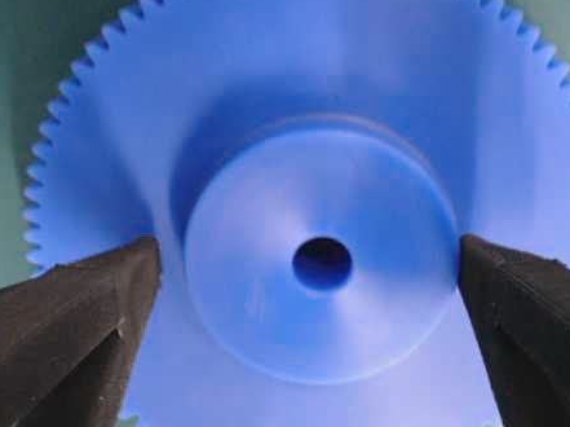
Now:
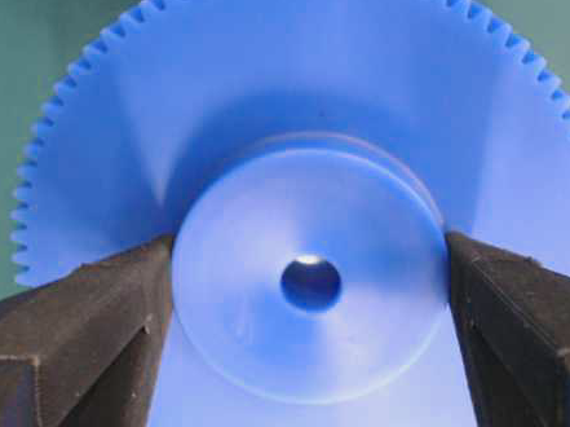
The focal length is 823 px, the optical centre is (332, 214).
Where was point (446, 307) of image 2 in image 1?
moved
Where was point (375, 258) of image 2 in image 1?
moved
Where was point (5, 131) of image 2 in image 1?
out of view
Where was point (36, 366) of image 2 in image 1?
on the gripper
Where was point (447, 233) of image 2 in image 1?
moved
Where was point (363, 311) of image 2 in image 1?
moved
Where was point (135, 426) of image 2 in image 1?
on the gripper
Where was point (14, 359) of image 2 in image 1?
on the gripper
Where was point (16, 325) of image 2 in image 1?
on the gripper
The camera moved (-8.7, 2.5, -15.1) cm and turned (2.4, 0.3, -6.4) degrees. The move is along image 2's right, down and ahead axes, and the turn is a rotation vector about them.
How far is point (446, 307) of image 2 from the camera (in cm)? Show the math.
Match in image 1: it moved, so can't triangulate
Depth ≈ 15.6 cm
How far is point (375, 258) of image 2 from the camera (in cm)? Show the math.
Match in image 1: it moved, so can't triangulate
Depth ≈ 15.2 cm
